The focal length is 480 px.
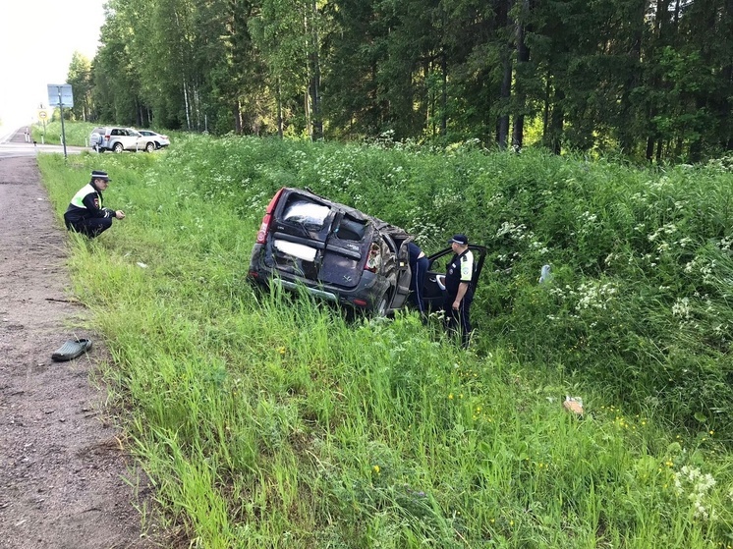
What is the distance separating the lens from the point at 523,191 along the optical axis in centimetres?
775

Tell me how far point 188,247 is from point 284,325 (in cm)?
426

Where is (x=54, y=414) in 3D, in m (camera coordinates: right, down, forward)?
(-2.19, 0.99, 3.35)

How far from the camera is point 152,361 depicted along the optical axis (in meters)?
3.88

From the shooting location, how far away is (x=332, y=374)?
3.83 m

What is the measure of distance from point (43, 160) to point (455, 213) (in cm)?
2211

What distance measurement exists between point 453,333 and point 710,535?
3.30 m

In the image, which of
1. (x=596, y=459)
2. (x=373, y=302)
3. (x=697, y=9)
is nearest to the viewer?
(x=596, y=459)

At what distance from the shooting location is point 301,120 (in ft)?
101

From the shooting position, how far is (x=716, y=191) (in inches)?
230

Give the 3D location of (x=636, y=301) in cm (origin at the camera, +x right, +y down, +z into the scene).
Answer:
(295, 30, 520)

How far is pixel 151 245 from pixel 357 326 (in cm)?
509

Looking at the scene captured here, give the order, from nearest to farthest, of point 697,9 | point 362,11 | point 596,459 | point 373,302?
point 596,459 < point 373,302 < point 697,9 < point 362,11

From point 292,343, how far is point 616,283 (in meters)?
3.71

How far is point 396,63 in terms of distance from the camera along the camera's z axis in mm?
19656

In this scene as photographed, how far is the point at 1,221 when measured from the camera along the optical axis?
33.9 feet

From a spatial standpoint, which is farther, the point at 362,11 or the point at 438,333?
the point at 362,11

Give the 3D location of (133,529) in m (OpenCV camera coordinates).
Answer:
(-1.17, 1.29, 2.39)

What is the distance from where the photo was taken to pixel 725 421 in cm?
402

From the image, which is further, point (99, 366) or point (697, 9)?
point (697, 9)

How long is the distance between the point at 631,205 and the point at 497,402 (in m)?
4.19

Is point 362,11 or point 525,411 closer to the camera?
point 525,411

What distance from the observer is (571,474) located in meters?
2.79
